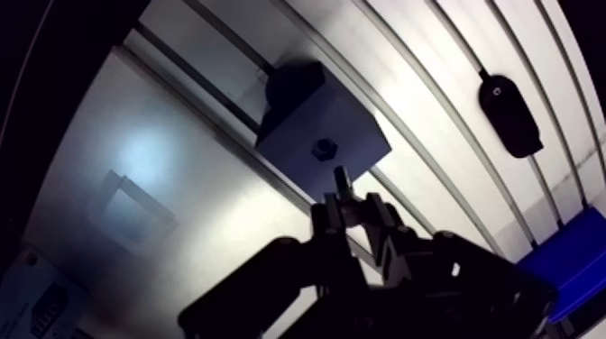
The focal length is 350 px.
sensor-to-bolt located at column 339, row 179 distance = 0.198 meters.
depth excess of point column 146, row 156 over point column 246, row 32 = 0.050 meters.
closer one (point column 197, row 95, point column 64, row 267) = Point column 197, row 95.
